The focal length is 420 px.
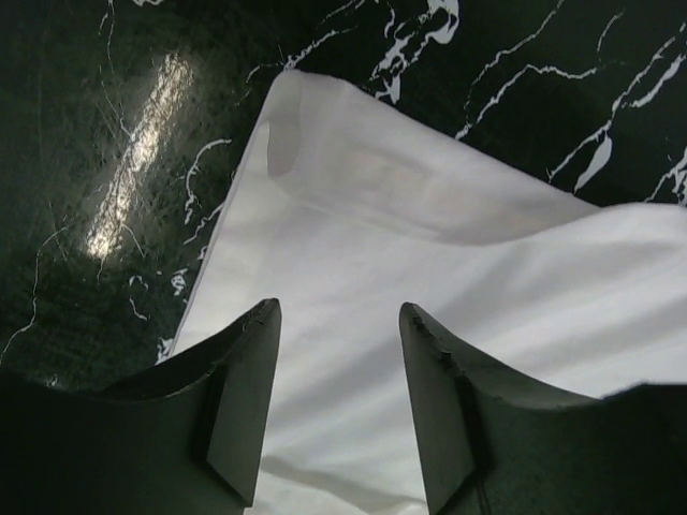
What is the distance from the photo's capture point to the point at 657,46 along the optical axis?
17.9 centimetres

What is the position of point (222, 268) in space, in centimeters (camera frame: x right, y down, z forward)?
(-5.5, 0.3, 18.7)

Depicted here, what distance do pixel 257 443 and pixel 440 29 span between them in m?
0.16

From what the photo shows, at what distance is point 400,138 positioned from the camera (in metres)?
0.17

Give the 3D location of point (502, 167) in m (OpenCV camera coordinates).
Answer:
(0.071, -0.042, 0.187)

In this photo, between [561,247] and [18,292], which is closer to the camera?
[18,292]

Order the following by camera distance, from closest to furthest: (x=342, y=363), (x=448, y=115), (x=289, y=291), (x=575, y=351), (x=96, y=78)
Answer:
(x=96, y=78) → (x=448, y=115) → (x=289, y=291) → (x=342, y=363) → (x=575, y=351)

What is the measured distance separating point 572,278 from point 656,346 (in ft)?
0.29

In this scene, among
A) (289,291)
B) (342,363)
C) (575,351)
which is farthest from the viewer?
(575,351)

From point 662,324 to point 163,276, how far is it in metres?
0.28

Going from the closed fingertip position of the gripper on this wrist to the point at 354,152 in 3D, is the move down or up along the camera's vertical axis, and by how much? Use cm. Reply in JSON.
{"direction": "up", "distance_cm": 6.5}

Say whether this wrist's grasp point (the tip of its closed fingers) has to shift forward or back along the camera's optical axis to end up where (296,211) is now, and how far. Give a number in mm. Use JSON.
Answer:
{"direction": "forward", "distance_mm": 33}

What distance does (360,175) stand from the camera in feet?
0.59

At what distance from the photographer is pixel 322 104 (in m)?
0.17

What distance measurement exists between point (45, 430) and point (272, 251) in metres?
0.15

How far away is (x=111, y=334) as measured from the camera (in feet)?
0.63

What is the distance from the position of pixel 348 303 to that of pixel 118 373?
0.12 metres

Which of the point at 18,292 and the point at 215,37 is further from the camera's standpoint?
the point at 18,292

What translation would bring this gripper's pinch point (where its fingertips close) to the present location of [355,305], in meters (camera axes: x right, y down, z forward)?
(0.007, 0.002, 0.057)

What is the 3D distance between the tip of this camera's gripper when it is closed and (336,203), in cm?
5.6

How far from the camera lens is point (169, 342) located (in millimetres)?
199

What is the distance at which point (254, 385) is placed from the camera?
107 millimetres

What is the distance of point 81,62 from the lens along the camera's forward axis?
147mm

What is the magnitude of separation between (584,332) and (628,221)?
2.75 inches

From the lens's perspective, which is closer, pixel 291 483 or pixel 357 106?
pixel 357 106

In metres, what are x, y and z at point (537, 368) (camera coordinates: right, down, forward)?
(0.111, 0.062, 0.241)

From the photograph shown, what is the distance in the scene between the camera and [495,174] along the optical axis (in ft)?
0.61
